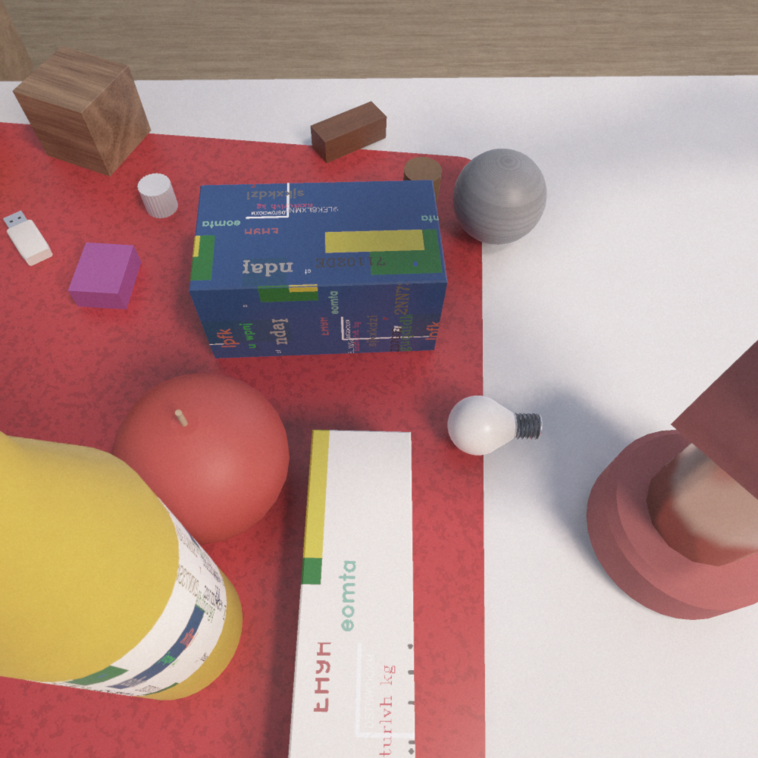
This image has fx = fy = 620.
[request] What distance separates the spot at pixel (x=339, y=636) from the camera?
[reply] ~248 mm
[request] How far apart, point to point, are the block @ (x=105, y=276) and the bulb @ (x=489, y=425)?
[reply] ~235 mm
[request] I want the one farther from the camera, the block @ (x=105, y=276) or the bulb @ (x=489, y=425).
[reply] the block
[request] How far is the cap @ (x=158, y=195) from where the picture was taken?
[reply] ~389 mm
[request] Work out how far the spot at pixel (x=64, y=54) is from the camera's viewpoint.
[reply] ~405 mm
[request] What's the depth of the spot at pixel (x=742, y=188) in this frame?
[reply] ~437 mm
